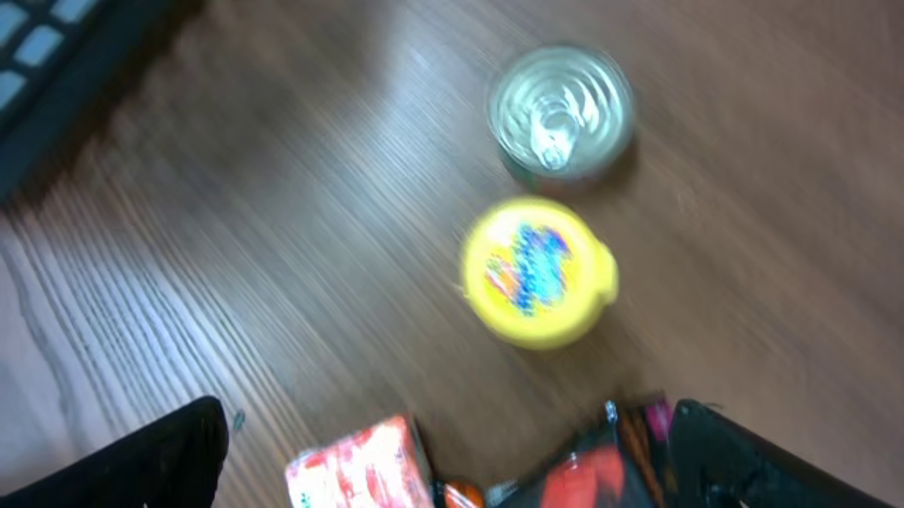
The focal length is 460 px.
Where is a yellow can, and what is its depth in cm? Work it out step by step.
Location: (538, 265)
Opposite edges: (480, 219), (589, 328)
Apparent span = sqrt((589 - 480)**2 + (328 - 219)**2) = 154 px
Real span ~ 6.0 cm
Depth = focal length * real span / apparent span = 460 * 6.0 / 154 = 17.9 cm
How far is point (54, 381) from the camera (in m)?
0.30
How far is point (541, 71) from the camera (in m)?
0.25
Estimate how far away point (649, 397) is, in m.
0.25
